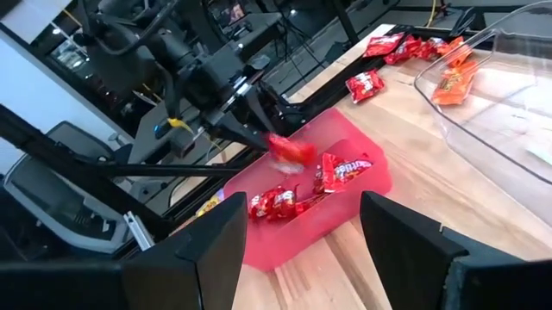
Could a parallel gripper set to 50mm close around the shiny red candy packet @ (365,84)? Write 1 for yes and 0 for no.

0

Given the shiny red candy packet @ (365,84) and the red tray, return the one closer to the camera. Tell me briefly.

Looks like the red tray.

